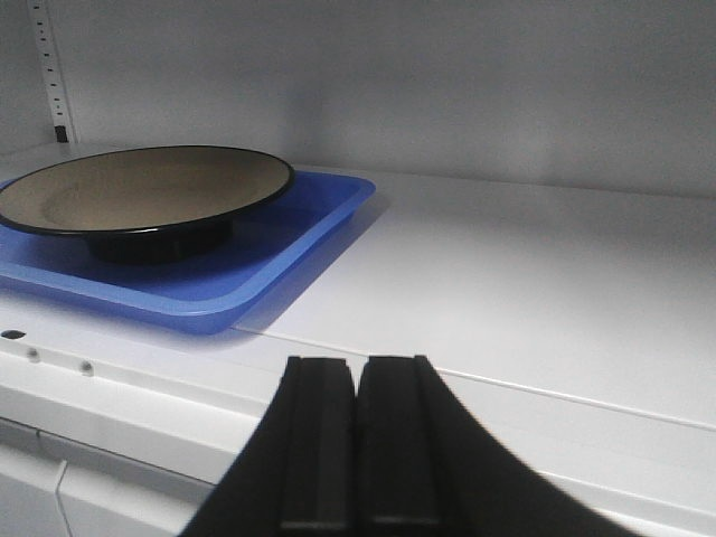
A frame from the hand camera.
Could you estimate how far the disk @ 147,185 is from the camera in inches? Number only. 19.7
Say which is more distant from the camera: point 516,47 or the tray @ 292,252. point 516,47
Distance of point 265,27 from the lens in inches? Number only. 25.3
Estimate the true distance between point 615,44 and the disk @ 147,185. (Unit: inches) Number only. 17.8
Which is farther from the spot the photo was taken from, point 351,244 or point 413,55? point 413,55
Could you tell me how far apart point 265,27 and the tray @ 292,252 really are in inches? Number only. 15.2
